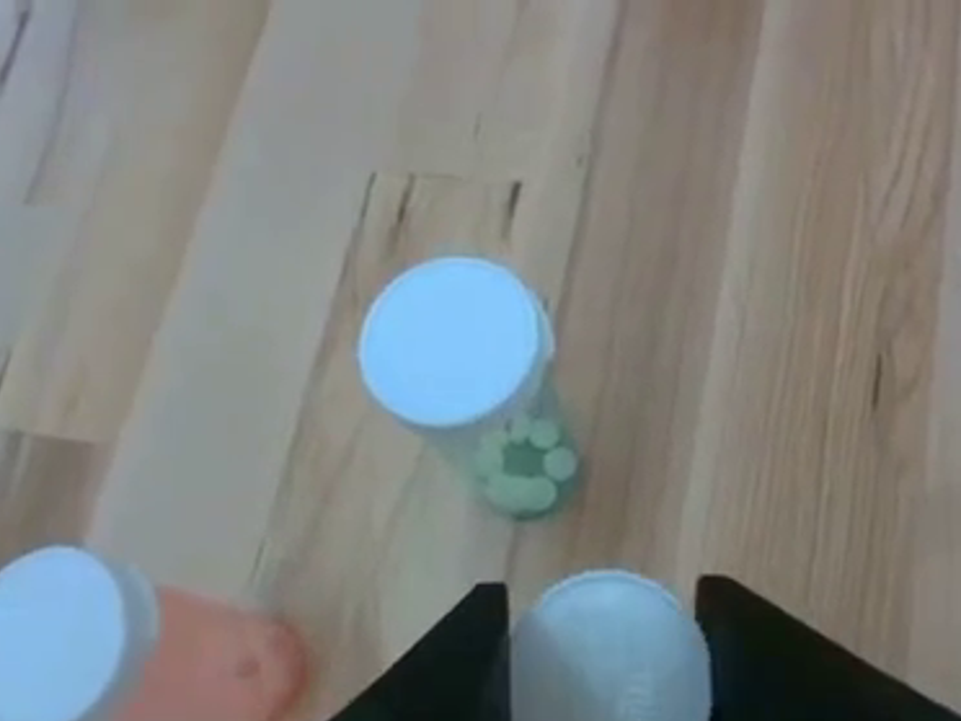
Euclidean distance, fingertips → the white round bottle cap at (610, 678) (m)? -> 0.012
